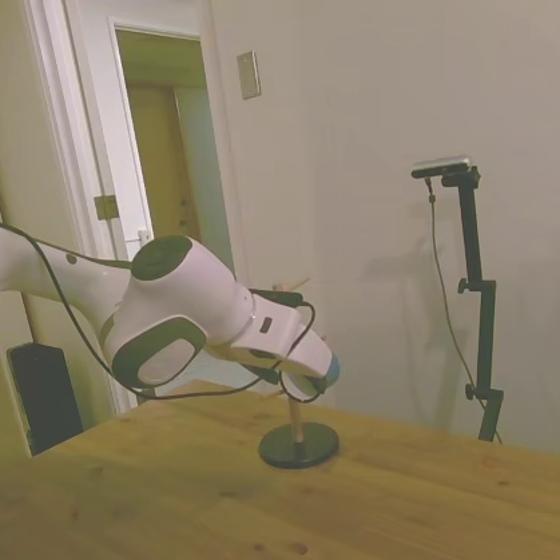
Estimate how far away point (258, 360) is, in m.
0.71
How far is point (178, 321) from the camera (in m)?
0.57
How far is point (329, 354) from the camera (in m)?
0.67
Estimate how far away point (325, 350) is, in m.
0.67
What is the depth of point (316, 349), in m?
0.65
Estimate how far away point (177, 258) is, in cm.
54.2
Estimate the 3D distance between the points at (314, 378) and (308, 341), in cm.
10.8
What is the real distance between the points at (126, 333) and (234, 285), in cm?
13.1
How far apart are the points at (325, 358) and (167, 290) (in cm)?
22.7
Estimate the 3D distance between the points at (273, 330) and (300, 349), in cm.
4.1
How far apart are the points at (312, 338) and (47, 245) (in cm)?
32.2
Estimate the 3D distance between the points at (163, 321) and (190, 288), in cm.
4.8
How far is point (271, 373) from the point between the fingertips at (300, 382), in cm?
4.6
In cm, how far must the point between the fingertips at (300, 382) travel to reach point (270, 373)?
4.8
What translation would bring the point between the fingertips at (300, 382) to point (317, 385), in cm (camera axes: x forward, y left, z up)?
-6.2, -2.2, 0.4
